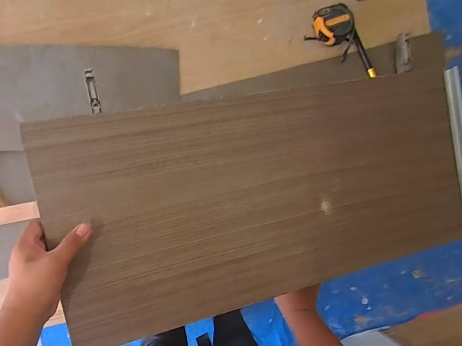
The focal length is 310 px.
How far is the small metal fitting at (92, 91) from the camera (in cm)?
44.3
